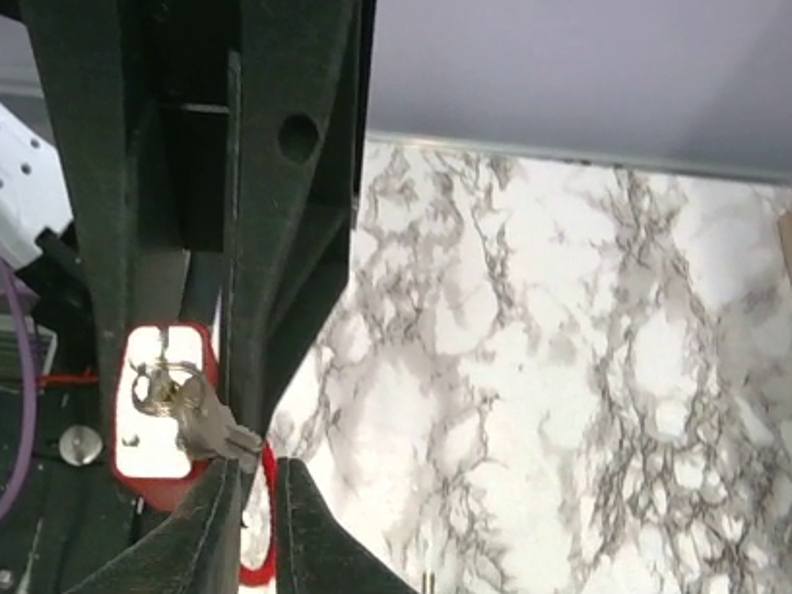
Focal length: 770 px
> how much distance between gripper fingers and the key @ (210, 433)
0.013 m
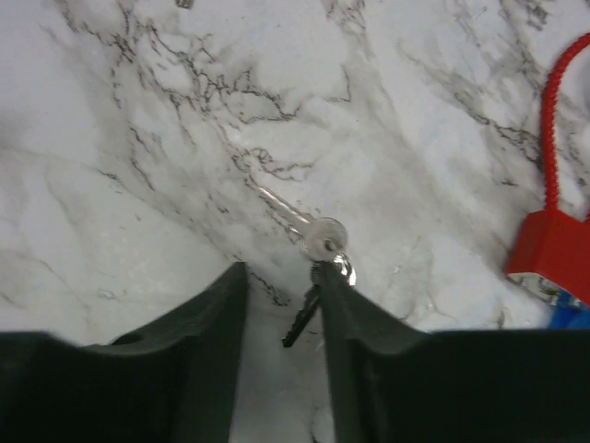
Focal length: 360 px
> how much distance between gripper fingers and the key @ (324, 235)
0.025 m
